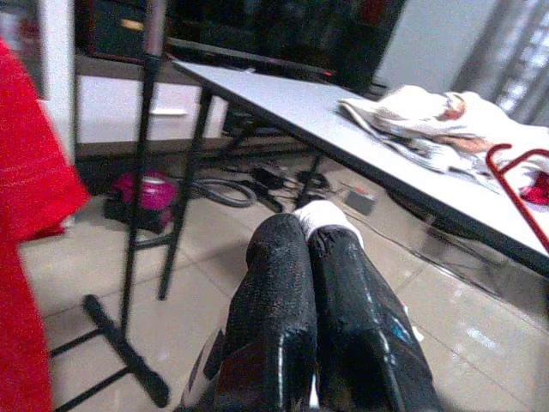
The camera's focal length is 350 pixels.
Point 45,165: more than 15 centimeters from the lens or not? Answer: yes
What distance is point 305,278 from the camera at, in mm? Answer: 68 millimeters
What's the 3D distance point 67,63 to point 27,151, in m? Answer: 0.73 meters
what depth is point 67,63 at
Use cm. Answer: 93 centimeters
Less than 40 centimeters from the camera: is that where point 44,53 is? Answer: no
